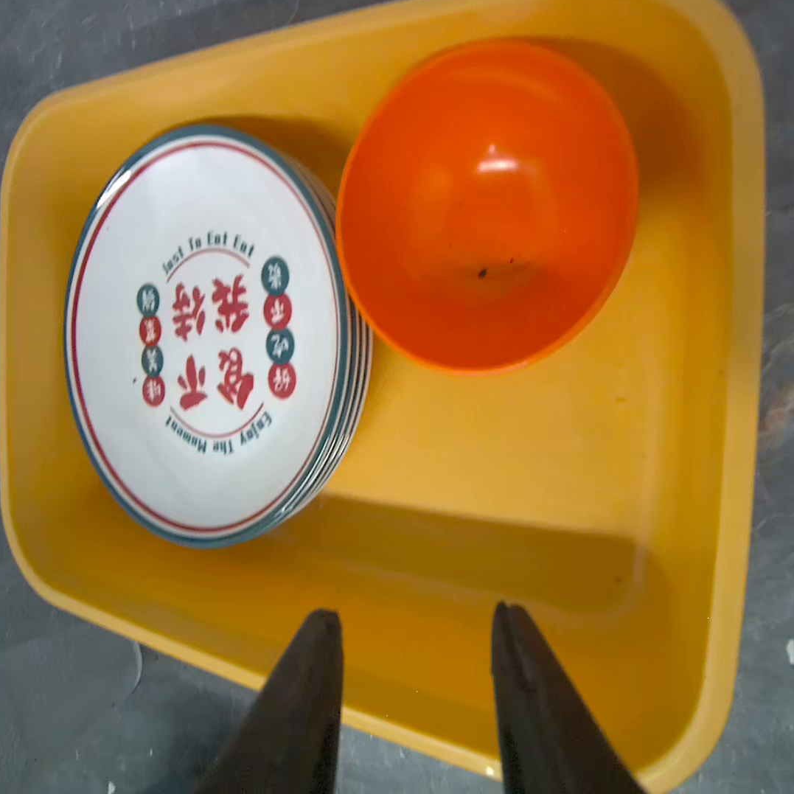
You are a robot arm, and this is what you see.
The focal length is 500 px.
How far forward of the tool tip is the yellow-orange plastic bin at x=555, y=488, along the tool axis? [inches] Digits only.
=> 4.4
How far do the fingertips need to slide left or right to match up with the yellow-orange plastic bin at x=555, y=488? [inches] Digits only. Use signs: + is right.
=> +2.6
After a 5 in push forward along its pointing axis, is the end effector still shy of the orange bowl at x=486, y=202? True or false?
=> True
Give me the in-plane correction for aiming the gripper at the orange bowl at x=486, y=202. [inches] Digits only. Use signs: + is right and up.
=> [+1.4, +1.7]
